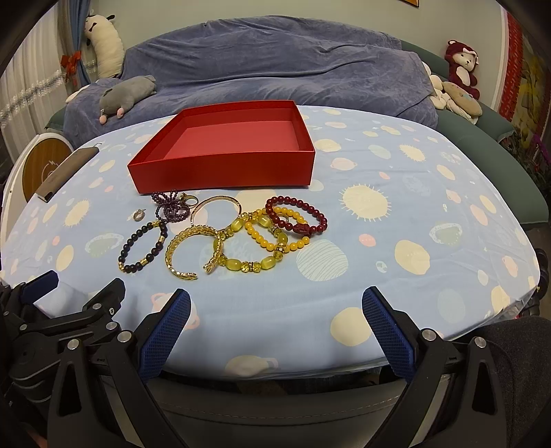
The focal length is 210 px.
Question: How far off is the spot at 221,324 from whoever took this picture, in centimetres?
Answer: 15.6 centimetres

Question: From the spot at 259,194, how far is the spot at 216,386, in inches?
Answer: 8.4 inches

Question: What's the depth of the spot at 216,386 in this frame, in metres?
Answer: 0.131 metres

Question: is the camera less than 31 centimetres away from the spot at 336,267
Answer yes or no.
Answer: Yes

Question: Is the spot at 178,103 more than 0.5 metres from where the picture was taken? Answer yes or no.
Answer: Yes

